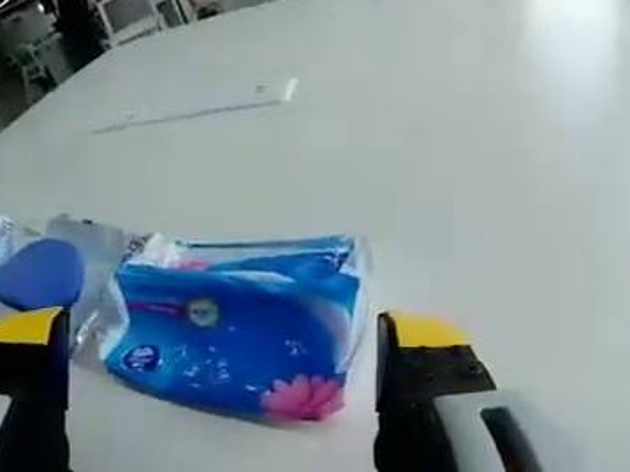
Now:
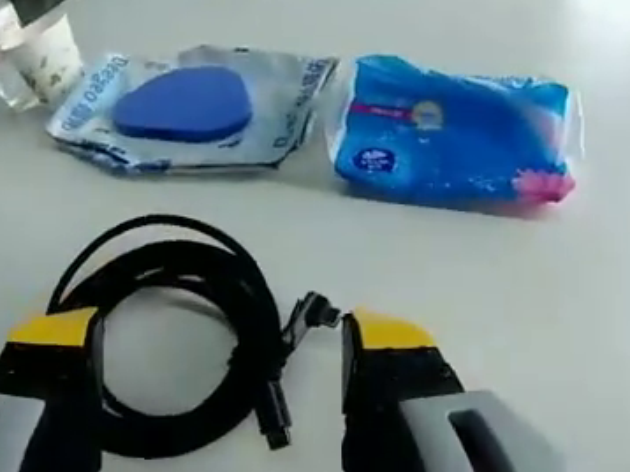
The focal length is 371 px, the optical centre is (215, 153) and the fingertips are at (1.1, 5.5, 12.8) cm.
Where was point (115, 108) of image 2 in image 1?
out of view
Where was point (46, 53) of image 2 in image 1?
out of view
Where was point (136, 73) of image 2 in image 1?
[17, 238]
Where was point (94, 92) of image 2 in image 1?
out of view
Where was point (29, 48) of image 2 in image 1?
out of view
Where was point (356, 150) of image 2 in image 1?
[130, 346]
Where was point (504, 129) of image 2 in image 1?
[286, 326]
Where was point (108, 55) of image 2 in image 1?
out of view
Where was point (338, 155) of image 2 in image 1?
[113, 351]
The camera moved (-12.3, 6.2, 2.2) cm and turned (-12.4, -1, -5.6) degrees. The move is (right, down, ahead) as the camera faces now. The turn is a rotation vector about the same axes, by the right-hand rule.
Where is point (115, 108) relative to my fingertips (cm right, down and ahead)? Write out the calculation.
Same point in image 1: out of view, so can't triangulate
Estimated depth: about 27.3 cm
Right of the camera: about -7.6 cm
Down from the camera: about -3.4 cm
Offset = (right, down, depth) - fingertips = (-7.6, -3.4, 27.3) - (1.1, 5.5, 12.8) = (-8.7, -8.9, 14.5) cm
If I closed now, would that point be between the fingertips? no
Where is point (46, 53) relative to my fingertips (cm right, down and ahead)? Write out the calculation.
Same point in image 1: out of view, so can't triangulate
Estimated depth: about 28.6 cm
Right of the camera: about -14.5 cm
Down from the camera: about -8.5 cm
Offset = (right, down, depth) - fingertips = (-14.5, -8.5, 28.6) - (1.1, 5.5, 12.8) = (-15.6, -14.0, 15.8) cm
If I closed now, would that point be between the fingertips? no
